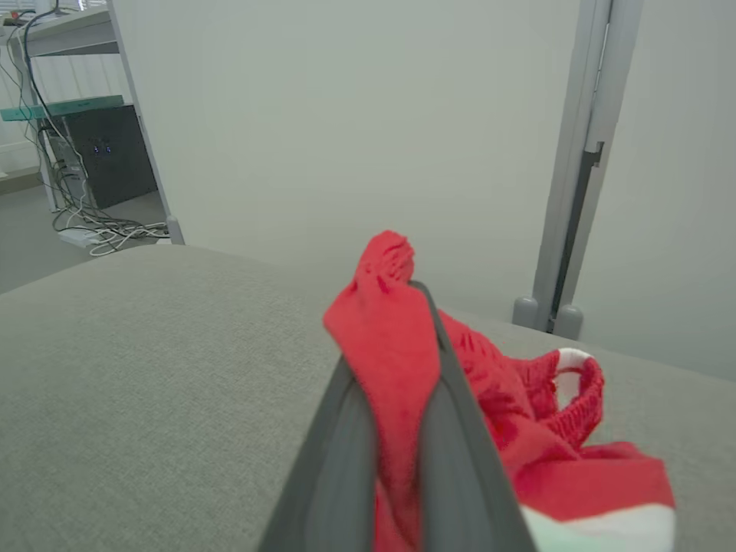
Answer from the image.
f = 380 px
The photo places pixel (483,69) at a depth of 523 millimetres.
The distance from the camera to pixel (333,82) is 664 millimetres.
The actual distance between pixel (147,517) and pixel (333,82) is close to 657 millimetres.
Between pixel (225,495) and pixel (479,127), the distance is 550 millimetres.
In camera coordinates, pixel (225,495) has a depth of 223 millimetres.
